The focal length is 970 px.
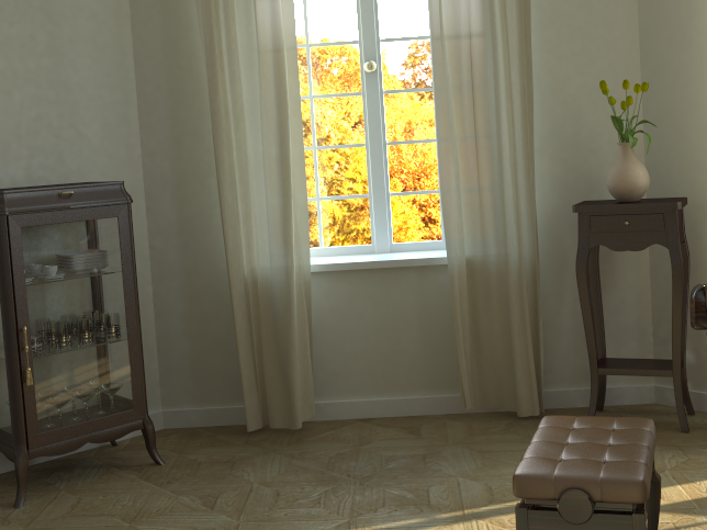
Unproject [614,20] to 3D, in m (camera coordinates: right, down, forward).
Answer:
(1.37, -1.28, 4.99)

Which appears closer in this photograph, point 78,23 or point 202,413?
point 78,23

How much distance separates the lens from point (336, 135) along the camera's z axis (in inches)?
217

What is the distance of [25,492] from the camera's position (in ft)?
14.5

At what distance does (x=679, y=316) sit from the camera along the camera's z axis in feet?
15.2

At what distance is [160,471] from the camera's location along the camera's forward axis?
4.73m

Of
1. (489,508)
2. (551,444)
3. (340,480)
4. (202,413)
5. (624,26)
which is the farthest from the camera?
(202,413)

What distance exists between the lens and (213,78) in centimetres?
498

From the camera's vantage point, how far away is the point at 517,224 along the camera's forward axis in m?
4.97

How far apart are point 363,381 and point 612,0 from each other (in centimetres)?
242

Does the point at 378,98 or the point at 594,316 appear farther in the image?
the point at 378,98

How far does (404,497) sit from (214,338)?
168 cm

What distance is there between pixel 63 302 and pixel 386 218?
1871 mm

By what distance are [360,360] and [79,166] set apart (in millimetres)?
1798

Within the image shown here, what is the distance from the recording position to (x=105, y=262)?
181 inches

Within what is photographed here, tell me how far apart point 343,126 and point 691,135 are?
189cm

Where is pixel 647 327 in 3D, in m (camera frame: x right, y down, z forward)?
(1.58, 0.34, 5.19)

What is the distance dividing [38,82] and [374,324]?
2.13 m

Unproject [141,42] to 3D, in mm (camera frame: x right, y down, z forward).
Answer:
(-1136, -1194, 5206)

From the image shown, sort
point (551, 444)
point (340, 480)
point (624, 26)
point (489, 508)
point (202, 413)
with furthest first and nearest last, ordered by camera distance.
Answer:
1. point (202, 413)
2. point (624, 26)
3. point (340, 480)
4. point (489, 508)
5. point (551, 444)

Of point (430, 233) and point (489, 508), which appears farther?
point (430, 233)

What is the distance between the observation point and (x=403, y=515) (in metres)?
3.95

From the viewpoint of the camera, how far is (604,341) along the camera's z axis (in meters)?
5.05
